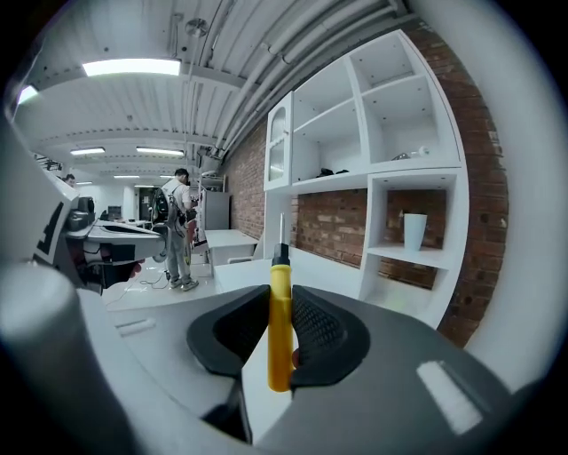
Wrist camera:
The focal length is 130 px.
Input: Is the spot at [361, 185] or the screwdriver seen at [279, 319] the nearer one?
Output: screwdriver seen at [279, 319]
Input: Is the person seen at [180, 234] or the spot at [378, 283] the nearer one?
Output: spot at [378, 283]
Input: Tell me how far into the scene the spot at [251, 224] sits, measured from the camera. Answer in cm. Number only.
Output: 199.0
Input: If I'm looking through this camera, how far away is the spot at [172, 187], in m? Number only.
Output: 1.424
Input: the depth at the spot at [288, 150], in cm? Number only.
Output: 70.5
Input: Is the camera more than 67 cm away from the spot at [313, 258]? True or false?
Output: true
